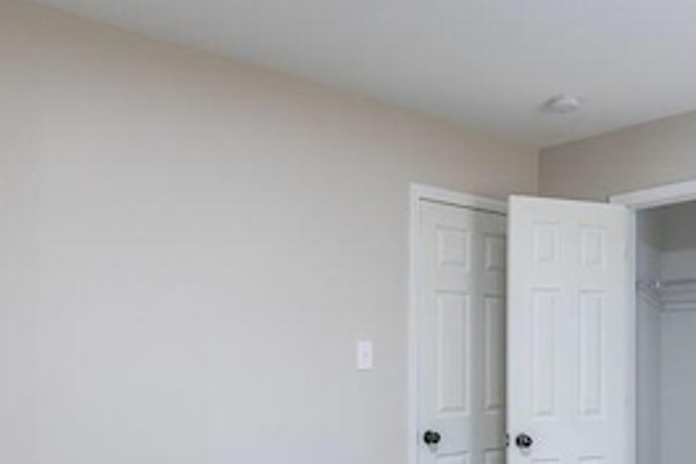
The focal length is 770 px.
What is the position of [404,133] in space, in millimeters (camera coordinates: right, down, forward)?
(280, -435, 3598)

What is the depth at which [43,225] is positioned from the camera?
268cm

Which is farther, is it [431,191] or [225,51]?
[431,191]

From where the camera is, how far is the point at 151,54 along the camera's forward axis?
297 centimetres

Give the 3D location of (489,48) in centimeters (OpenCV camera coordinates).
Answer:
(53, -65, 285)

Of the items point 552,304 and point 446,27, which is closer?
point 446,27

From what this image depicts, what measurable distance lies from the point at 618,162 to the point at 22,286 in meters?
2.61

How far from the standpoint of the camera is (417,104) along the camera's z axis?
139 inches

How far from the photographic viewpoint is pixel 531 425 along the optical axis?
11.0 ft

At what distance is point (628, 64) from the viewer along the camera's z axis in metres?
2.89

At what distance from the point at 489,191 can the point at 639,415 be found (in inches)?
57.9

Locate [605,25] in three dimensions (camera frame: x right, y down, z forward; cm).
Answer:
(87, -68, 259)

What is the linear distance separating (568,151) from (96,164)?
231cm

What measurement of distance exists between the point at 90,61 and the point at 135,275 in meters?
0.72

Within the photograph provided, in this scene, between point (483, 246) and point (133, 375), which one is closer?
point (133, 375)

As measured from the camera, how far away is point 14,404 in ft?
8.36

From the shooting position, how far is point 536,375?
11.1 feet

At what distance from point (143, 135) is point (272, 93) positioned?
57cm

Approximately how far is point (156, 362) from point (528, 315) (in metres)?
1.61

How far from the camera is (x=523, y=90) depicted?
326 centimetres

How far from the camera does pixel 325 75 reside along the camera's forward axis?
3.24m
